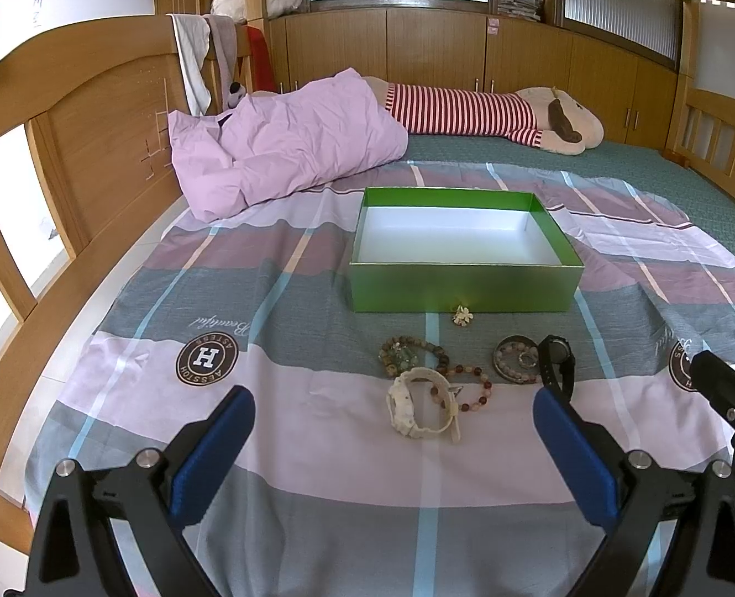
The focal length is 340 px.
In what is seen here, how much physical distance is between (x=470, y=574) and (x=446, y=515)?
5.6 centimetres

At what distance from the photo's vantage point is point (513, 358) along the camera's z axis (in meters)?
0.339

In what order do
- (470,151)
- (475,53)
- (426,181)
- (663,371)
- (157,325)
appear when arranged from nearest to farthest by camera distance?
(663,371) < (157,325) < (426,181) < (470,151) < (475,53)

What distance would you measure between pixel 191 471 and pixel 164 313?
42.5 centimetres

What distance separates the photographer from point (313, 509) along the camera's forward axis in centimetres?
23.4

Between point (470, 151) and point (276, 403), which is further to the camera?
point (470, 151)

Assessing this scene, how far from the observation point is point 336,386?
1.076ft

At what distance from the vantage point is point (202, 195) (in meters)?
0.570

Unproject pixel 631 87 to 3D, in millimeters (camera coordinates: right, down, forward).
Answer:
(1164, -952, 948)

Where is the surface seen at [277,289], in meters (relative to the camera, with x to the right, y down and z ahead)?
(-0.119, -0.012, 0.437)

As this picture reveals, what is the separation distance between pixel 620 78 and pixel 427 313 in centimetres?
152.0

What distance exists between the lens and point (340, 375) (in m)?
0.337

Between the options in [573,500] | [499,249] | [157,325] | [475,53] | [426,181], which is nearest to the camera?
[573,500]

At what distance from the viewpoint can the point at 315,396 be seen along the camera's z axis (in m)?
0.319

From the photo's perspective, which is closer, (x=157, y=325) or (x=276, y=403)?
(x=276, y=403)

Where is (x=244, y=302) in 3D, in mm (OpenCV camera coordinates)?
(-162, 6, 427)

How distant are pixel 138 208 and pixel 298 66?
914 mm

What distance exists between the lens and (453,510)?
226mm

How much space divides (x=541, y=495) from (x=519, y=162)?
0.846 m

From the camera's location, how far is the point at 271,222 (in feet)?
1.912

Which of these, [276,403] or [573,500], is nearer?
[573,500]

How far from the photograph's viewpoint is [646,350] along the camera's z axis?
0.316 metres

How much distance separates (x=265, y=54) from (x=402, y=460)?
4.249ft
